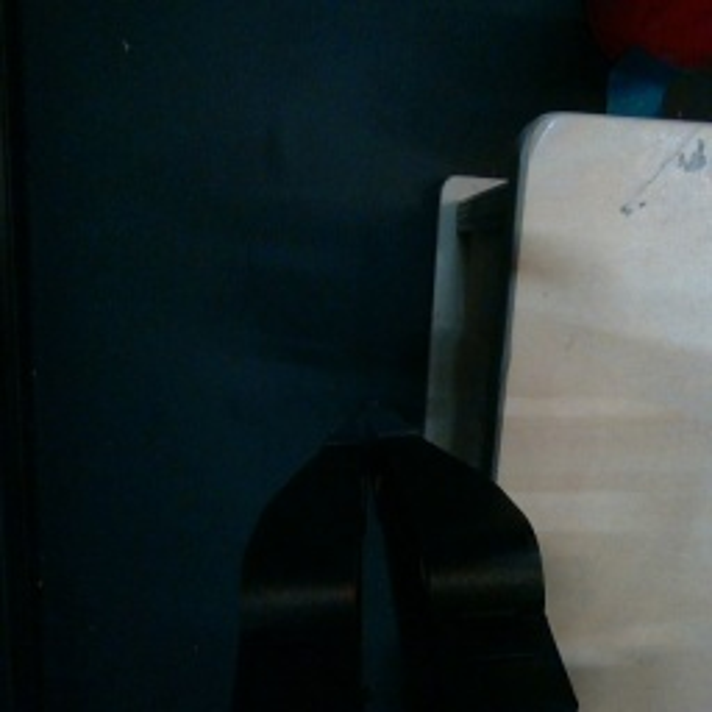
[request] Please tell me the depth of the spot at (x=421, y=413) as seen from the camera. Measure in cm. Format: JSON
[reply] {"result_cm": 20.7}
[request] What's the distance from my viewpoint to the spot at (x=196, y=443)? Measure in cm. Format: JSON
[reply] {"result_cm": 20.8}
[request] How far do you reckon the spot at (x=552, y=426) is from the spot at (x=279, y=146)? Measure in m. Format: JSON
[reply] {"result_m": 0.138}
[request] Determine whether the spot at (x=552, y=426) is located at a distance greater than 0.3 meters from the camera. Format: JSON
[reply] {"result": false}
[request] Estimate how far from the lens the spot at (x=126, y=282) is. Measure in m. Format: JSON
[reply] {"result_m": 0.196}
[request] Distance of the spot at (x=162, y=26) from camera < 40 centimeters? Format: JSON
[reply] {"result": true}
